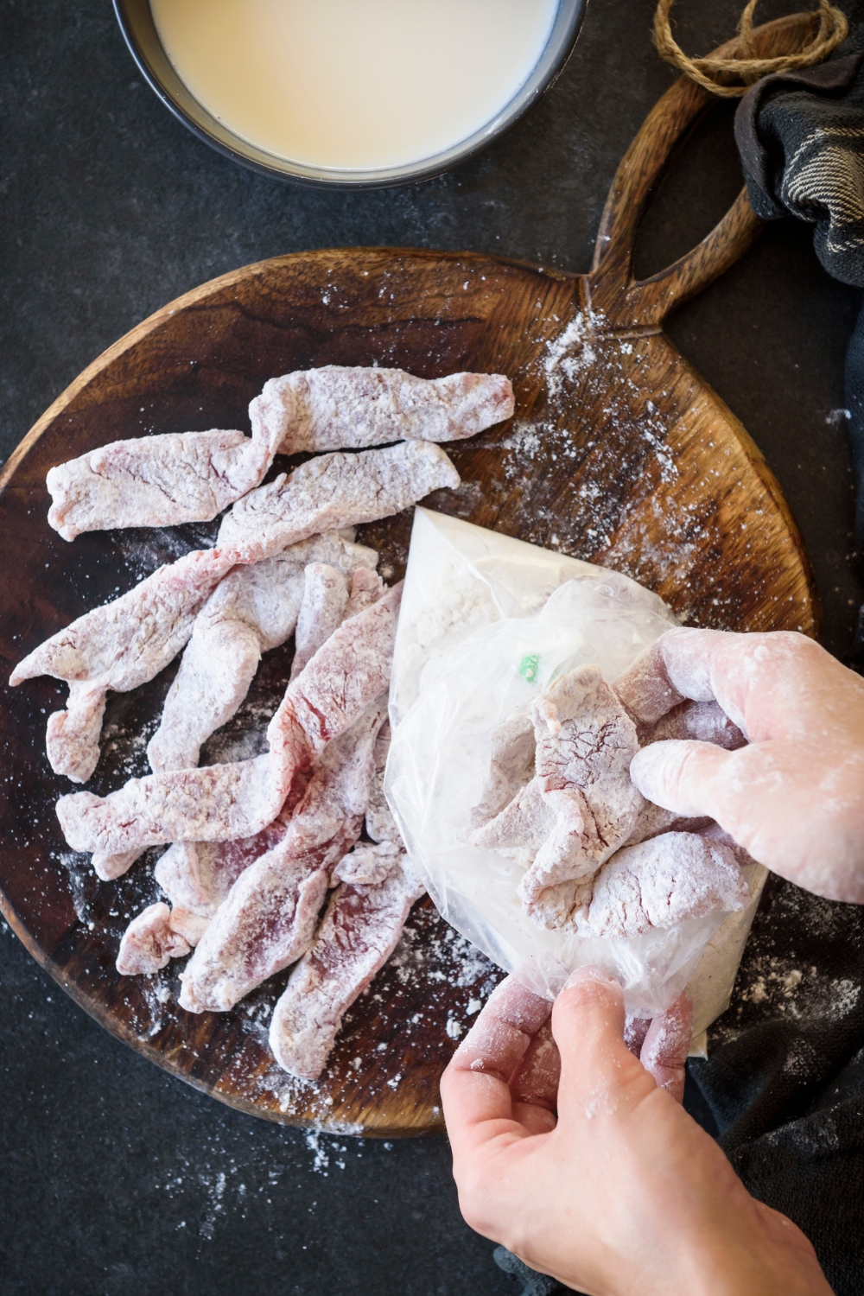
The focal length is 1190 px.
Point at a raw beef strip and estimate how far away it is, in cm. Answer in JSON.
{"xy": [257, 777], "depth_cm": 46.9}
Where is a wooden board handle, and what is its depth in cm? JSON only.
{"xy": [643, 187], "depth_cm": 47.9}
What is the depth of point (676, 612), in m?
0.476
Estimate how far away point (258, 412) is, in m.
0.465
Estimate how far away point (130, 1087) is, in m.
0.519
